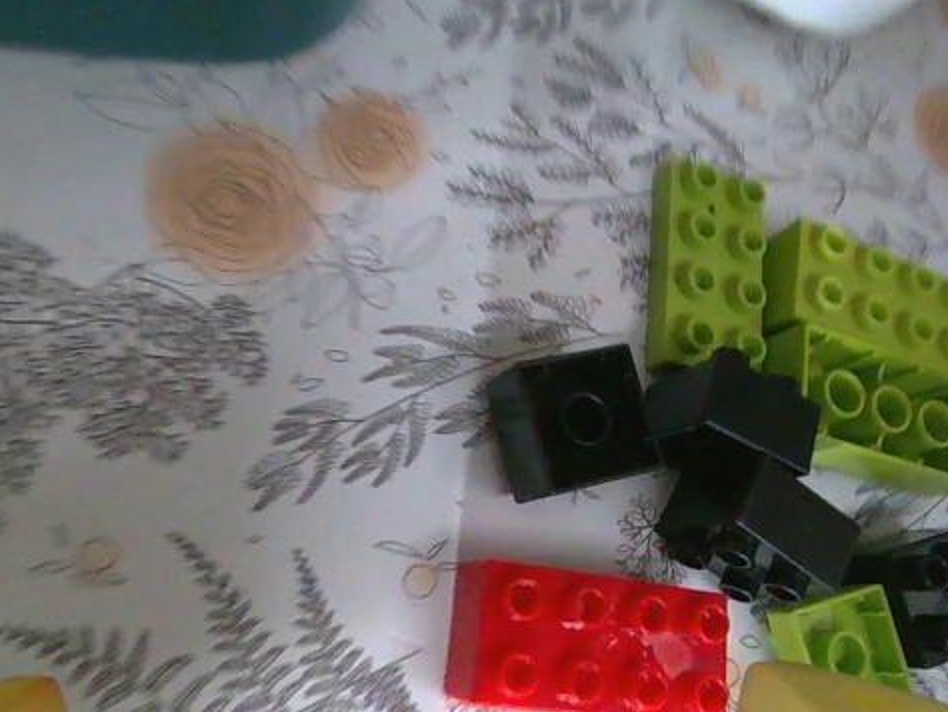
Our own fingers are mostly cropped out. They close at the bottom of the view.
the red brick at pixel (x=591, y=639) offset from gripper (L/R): right: 4.4cm
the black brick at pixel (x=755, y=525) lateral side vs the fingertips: right
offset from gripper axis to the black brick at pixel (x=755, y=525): right: 8.3cm / down: 2.7cm
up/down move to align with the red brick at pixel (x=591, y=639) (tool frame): down: 4.8cm
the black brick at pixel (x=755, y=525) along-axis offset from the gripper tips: 8.3cm
